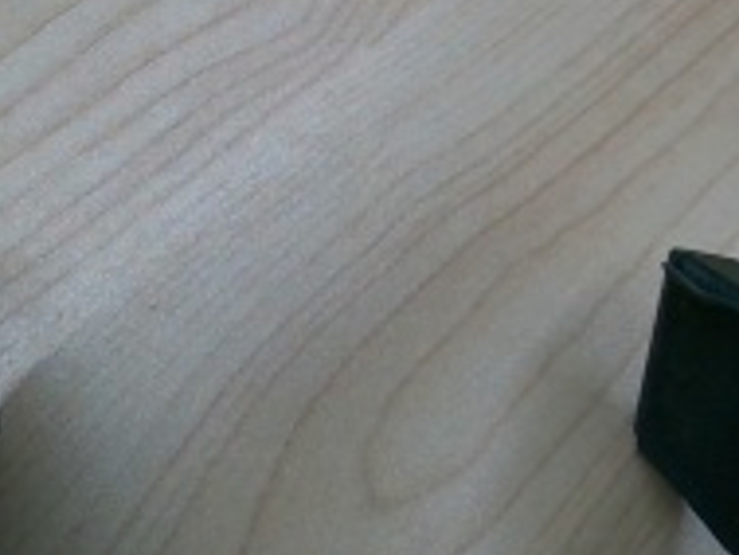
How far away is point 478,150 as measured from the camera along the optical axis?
12.2 cm

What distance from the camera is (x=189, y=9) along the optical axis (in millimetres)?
128

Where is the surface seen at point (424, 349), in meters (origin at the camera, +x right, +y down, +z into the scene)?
(0.006, 0.009, 0.106)

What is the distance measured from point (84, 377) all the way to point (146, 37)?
0.054 meters

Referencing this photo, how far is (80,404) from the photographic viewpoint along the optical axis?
0.098 m

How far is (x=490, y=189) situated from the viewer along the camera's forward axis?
119 mm

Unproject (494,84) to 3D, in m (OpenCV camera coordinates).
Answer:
(0.017, -0.028, 0.128)

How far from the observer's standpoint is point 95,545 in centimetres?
9.2

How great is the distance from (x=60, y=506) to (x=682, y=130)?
9.8 centimetres

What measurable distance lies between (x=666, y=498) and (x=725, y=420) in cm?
2.3

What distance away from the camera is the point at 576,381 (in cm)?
10.7

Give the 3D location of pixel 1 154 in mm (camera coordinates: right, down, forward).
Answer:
(-51, -17, 113)

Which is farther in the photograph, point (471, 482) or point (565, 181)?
point (565, 181)

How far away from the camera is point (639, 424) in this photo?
106 millimetres

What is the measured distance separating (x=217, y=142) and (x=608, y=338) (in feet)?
0.189

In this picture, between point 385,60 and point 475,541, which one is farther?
point 385,60

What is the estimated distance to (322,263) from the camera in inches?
4.35

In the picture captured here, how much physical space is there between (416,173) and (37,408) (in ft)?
0.193

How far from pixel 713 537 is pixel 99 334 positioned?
0.248ft

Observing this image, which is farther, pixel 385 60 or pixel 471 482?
pixel 385 60

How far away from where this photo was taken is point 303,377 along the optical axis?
10.3 cm
